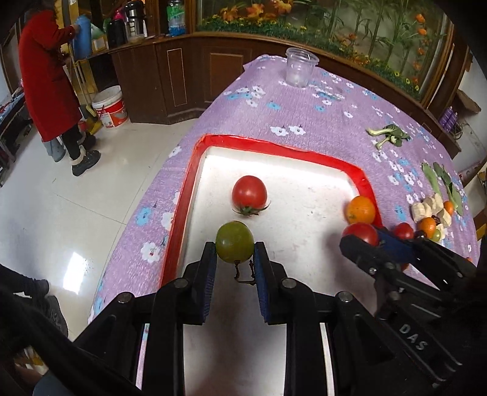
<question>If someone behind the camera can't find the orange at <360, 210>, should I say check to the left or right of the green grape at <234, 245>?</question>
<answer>right</answer>
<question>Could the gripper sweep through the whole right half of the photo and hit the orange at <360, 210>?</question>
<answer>yes</answer>
